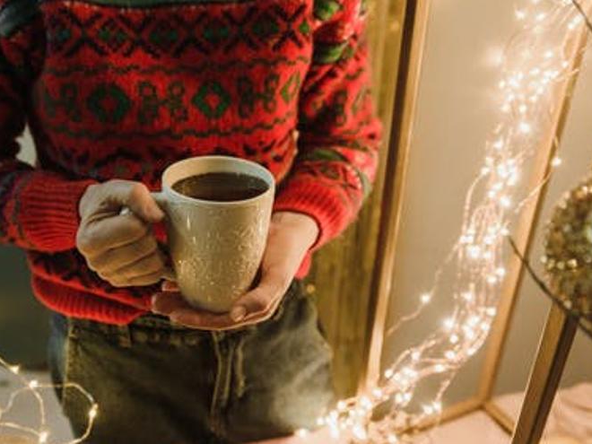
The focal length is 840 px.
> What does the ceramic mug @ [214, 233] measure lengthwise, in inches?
4.9 inches.
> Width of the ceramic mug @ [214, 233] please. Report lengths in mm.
80 millimeters.
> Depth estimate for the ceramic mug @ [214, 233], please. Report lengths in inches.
25.9 inches.
